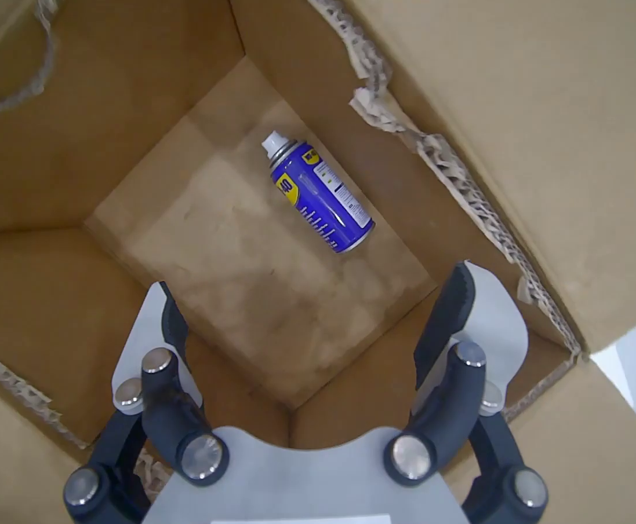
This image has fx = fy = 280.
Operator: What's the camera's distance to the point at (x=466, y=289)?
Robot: Depth: 90 mm.
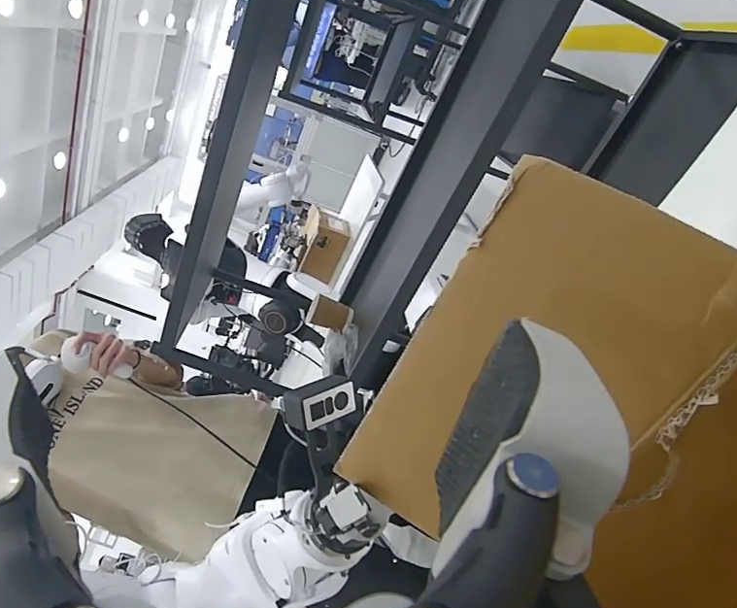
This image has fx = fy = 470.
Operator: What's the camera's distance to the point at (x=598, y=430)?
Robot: Depth: 83 mm.
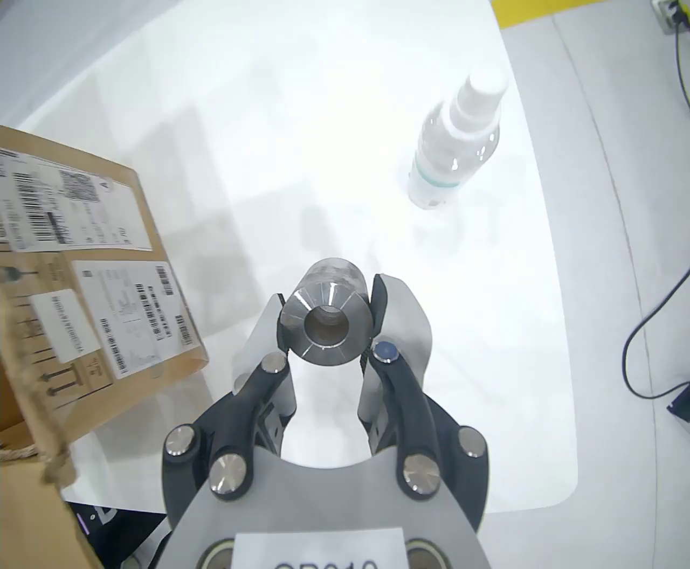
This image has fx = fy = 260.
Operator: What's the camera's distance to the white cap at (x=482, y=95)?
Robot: Depth: 98 mm.
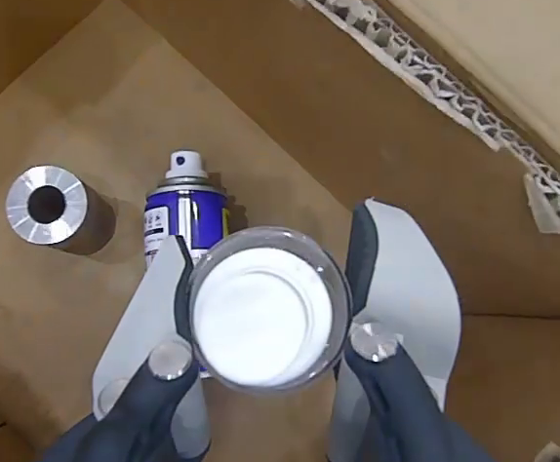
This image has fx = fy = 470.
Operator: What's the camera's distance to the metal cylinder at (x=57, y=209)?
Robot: Depth: 240 mm.
